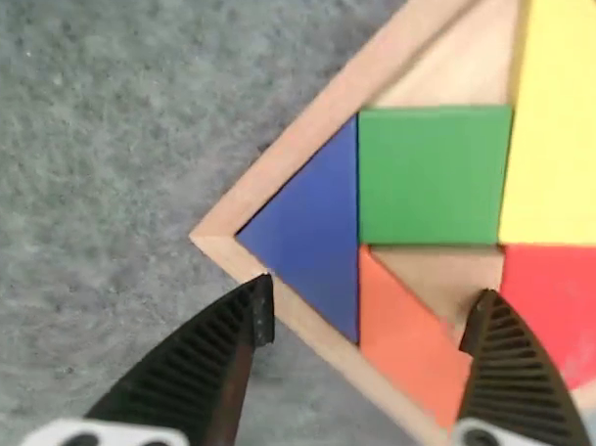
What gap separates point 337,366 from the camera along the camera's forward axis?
16.0 cm

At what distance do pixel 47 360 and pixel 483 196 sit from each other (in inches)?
6.48

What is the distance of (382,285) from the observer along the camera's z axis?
0.468 ft

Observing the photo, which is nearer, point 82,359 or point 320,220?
point 320,220

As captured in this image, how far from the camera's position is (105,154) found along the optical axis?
0.427 feet

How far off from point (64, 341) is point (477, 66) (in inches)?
6.49

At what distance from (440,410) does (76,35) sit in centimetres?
17.0

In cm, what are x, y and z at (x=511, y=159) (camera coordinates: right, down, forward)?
(5.9, -1.8, 12.5)

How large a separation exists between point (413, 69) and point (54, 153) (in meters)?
0.106

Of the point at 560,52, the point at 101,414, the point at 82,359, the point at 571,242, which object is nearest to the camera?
the point at 101,414

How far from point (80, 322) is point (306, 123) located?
0.108 m

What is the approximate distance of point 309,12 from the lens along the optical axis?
113mm

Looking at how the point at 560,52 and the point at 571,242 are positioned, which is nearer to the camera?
the point at 560,52

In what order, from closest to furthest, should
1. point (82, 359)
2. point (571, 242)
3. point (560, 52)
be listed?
1. point (560, 52)
2. point (571, 242)
3. point (82, 359)

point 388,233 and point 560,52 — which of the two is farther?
point 388,233

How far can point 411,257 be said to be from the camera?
0.455ft

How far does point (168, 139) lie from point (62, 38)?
0.037 m

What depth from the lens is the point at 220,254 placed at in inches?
5.50

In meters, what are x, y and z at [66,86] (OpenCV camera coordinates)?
(-0.064, -0.038, 0.122)

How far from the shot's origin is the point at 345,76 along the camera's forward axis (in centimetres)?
11.8

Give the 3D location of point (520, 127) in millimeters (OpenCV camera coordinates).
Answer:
(60, -26, 121)

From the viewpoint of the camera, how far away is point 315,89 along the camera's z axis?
0.397 feet

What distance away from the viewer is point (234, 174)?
5.16 inches
